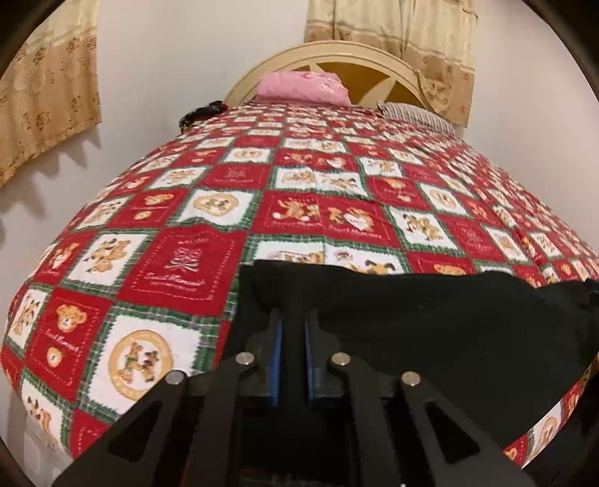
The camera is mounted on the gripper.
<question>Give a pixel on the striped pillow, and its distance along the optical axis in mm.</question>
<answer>(416, 114), 1175 mm</answer>
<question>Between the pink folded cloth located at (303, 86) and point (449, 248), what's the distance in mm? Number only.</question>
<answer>1307</answer>
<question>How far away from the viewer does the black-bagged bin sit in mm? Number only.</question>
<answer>not in this picture</answer>
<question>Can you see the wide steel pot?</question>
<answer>no</answer>
